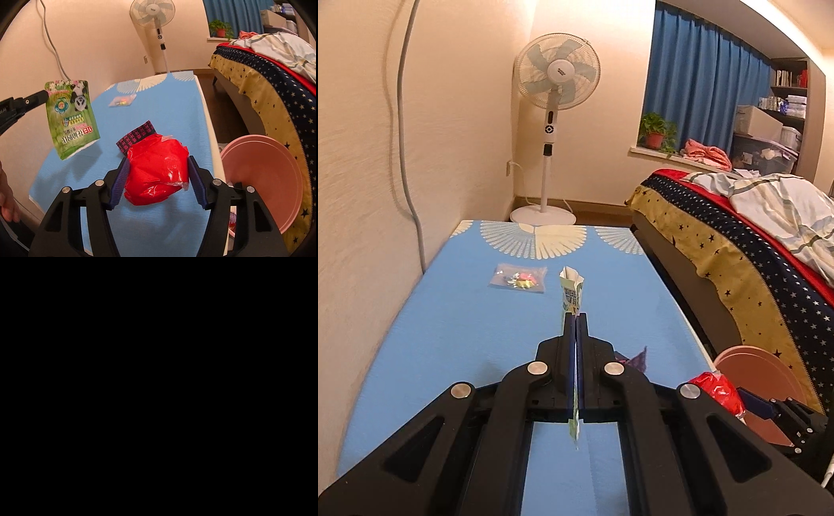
Is the red plastic bag at [158, 170] farther from the camera than the spot at [156, 50], or is it the other way around? -> Probably the spot at [156, 50].
Which object has the greater depth, the spot at [119, 228] or the spot at [58, 163]? -> The spot at [58, 163] is farther.
In terms of distance from the camera, does the spot at [173, 101] exceed the spot at [97, 79]? Reply YES or NO. -> NO.
How far off is the spot at [198, 101] from whoever took this picture? Roughly is fine. -> 12 inches, roughly.
